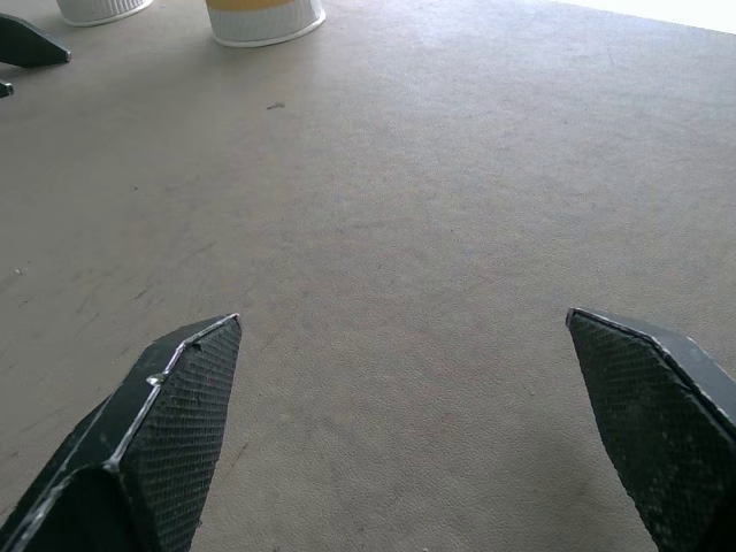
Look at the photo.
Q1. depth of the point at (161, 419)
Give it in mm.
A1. About 65 mm from the camera.

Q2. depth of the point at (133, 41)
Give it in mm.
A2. About 311 mm from the camera.

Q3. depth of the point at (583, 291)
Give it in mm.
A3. About 123 mm from the camera.

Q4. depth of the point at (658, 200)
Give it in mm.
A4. About 141 mm from the camera.

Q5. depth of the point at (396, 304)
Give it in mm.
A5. About 130 mm from the camera.

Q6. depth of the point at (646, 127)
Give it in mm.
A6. About 168 mm from the camera.

